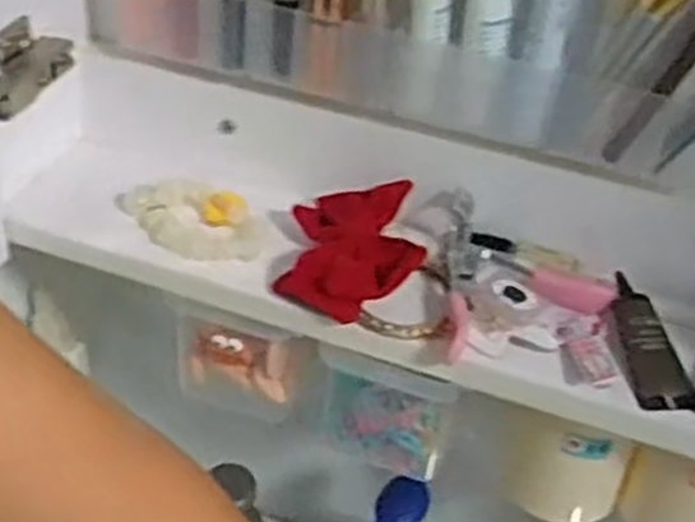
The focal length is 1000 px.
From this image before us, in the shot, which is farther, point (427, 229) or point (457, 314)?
point (427, 229)

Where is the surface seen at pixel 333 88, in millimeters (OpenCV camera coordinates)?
(-8, -90, 522)

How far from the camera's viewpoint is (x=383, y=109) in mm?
518

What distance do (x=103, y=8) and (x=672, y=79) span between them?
308 millimetres

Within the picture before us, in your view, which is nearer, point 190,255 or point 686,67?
point 686,67

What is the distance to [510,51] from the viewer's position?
487 millimetres

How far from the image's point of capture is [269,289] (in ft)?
1.644

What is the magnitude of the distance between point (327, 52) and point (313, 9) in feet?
0.076

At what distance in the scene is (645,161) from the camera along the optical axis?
492 millimetres

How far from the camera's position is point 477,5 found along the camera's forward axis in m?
0.474

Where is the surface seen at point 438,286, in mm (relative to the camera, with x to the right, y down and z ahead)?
(46, 13, 518)

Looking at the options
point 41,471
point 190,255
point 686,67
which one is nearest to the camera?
point 41,471

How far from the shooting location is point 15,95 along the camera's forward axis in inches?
19.33

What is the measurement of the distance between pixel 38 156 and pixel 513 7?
293 mm

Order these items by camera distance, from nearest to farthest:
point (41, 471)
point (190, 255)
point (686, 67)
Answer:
point (41, 471), point (686, 67), point (190, 255)

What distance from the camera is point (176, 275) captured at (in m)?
0.516

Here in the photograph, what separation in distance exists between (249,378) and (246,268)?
7.6 centimetres

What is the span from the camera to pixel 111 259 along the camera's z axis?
0.523 m

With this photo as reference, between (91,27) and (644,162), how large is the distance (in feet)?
1.030

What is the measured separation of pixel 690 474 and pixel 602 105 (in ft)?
0.624

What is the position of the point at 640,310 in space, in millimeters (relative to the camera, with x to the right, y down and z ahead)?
(145, 25, 504)

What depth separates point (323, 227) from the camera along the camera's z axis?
1.734 ft

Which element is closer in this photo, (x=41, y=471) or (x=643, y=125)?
(x=41, y=471)
